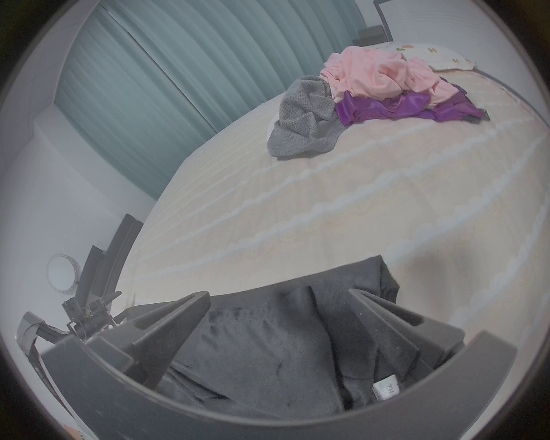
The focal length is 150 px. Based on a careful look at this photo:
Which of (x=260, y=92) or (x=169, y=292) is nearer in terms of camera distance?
(x=169, y=292)

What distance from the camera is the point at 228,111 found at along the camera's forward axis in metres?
1.162

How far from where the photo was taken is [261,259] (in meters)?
0.175

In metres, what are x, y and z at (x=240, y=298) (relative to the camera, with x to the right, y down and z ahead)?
(-0.038, 0.087, 0.152)

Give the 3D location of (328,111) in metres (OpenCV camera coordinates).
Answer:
(0.095, -0.190, 0.215)

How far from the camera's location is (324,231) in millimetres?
153

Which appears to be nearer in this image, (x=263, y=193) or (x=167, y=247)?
(x=263, y=193)

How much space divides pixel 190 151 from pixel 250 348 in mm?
1878

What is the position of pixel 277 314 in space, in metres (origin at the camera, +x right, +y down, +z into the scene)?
(0.002, 0.080, 0.114)

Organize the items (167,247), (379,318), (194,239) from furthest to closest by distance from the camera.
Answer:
1. (167,247)
2. (194,239)
3. (379,318)

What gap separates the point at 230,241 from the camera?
0.731 ft

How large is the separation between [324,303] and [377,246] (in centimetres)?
6.9

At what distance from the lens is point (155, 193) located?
195.0 cm

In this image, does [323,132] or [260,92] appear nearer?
[323,132]

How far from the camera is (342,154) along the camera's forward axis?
0.666 feet

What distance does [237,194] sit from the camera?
28.8 cm

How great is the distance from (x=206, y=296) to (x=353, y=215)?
15.1 centimetres

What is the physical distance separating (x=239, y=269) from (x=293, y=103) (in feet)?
0.921

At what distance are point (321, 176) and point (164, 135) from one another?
189.1 centimetres

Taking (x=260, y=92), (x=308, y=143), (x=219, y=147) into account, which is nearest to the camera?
(x=308, y=143)

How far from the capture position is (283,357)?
92 mm

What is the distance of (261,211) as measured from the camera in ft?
0.728

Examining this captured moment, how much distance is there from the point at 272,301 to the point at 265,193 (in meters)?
0.166
